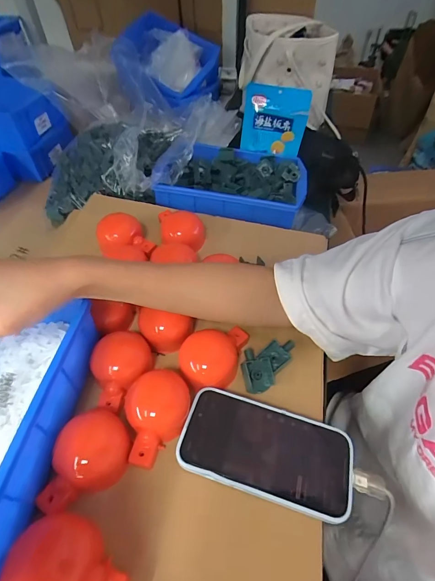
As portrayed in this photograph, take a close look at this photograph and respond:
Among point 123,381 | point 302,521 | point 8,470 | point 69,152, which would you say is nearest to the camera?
point 8,470

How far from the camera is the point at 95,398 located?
0.325 meters

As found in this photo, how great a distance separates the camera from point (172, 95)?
780mm

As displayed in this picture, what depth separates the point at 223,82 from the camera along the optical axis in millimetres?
989

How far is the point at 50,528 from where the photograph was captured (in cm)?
23.6

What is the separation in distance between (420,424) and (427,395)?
0.025 m

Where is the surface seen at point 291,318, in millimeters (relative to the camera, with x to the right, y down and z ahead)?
(76, 28, 329)

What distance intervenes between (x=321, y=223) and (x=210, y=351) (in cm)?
34.0

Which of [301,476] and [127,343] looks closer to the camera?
[301,476]

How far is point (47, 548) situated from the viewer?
228 mm

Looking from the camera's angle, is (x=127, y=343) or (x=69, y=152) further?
(x=69, y=152)

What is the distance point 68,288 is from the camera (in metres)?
0.270

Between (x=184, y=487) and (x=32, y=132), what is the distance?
0.712m

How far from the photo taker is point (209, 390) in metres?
0.318

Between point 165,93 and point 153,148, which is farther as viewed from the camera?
point 165,93

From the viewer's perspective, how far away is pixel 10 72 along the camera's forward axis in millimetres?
673

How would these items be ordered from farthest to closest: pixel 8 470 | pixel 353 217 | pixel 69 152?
pixel 353 217
pixel 69 152
pixel 8 470

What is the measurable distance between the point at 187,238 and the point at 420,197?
0.623 metres

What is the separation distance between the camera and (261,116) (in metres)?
0.597

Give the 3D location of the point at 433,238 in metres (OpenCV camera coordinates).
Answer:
(0.163, -0.039, 0.243)

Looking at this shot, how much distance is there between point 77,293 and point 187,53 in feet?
2.535

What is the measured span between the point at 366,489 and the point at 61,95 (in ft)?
2.712

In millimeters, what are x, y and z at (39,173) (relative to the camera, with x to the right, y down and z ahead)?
(-392, -257, 711)
